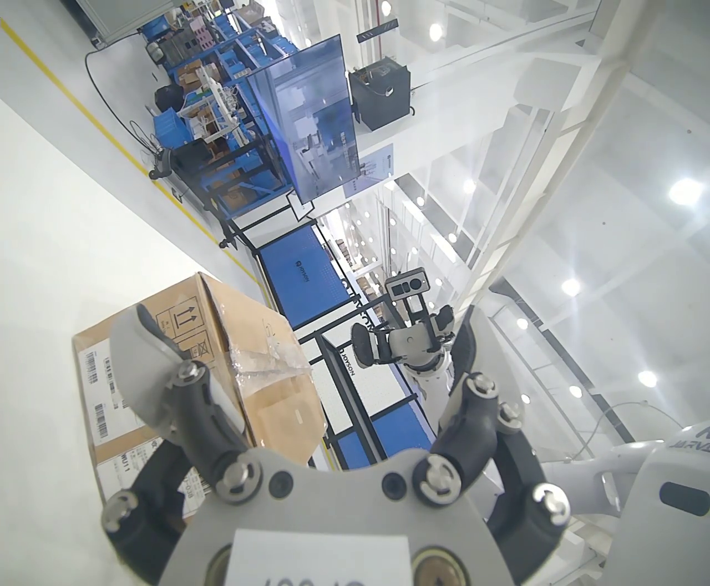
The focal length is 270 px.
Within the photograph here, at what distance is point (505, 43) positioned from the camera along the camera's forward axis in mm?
3006

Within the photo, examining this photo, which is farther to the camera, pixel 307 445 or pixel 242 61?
pixel 242 61

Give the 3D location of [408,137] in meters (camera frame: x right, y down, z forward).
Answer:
(0.930, -2.153, 3.497)

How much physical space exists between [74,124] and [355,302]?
300.4cm

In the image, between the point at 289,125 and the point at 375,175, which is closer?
the point at 289,125

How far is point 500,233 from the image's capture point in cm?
471.9

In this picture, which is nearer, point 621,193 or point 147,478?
point 147,478

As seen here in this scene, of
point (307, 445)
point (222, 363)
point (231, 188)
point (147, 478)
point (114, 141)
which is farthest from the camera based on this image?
point (231, 188)

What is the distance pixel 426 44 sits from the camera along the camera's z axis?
13.007 feet

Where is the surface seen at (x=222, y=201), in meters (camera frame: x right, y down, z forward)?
(-1.424, -1.171, 3.198)

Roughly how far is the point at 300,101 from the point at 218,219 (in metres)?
1.584

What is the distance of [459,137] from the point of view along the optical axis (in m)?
3.849

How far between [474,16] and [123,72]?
4491 millimetres

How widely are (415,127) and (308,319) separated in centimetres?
290.1

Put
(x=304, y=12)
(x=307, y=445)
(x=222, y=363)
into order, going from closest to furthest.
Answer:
(x=222, y=363)
(x=307, y=445)
(x=304, y=12)

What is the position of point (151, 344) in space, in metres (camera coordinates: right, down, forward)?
(-0.059, 0.015, 0.081)

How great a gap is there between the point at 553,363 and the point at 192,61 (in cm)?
798.4

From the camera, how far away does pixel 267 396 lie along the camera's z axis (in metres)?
0.298

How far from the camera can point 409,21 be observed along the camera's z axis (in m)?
3.858

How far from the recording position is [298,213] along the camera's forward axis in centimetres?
338.6

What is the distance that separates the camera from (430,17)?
366.5cm

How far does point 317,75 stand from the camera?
2.072 m

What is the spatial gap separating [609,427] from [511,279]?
10.019 ft
